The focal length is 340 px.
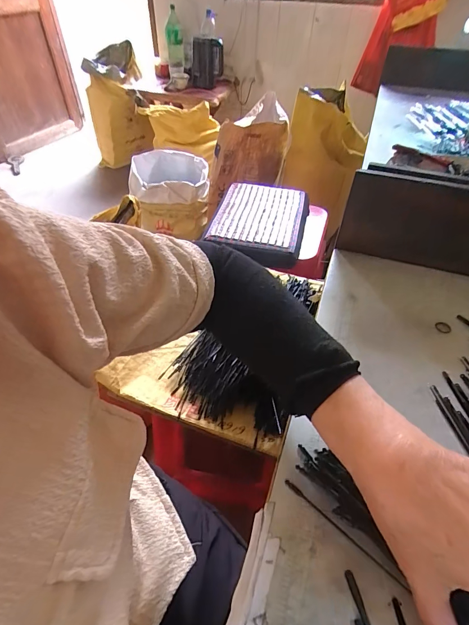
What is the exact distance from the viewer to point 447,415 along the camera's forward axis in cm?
32.5

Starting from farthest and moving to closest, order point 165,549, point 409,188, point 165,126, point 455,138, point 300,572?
1. point 165,126
2. point 455,138
3. point 409,188
4. point 165,549
5. point 300,572

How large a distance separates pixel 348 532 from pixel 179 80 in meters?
2.118

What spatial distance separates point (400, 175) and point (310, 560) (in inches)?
17.33

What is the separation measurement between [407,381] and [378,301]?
0.388 feet

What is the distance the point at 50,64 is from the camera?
80.72 inches

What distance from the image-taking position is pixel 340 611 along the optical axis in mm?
222

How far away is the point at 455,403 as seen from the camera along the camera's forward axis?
0.332m

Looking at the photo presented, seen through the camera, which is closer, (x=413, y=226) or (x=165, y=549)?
(x=165, y=549)

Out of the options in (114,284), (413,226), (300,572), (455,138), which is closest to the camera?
(114,284)

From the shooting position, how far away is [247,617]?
0.707 feet

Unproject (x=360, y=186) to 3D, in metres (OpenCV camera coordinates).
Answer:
(0.177, -0.177, 0.470)

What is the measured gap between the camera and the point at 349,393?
0.777ft

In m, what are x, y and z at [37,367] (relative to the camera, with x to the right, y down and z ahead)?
(-0.103, 0.029, 0.175)

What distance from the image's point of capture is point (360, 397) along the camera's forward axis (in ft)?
0.776

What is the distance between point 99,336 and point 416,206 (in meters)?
0.468

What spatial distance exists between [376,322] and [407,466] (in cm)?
23.4

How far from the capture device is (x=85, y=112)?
2324 millimetres

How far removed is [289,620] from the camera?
218 mm

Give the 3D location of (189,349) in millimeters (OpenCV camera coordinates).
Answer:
(-85, 69, 627)

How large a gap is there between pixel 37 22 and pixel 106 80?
2.206 ft

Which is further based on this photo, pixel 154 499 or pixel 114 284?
pixel 154 499

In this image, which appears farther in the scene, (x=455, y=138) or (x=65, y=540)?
(x=455, y=138)
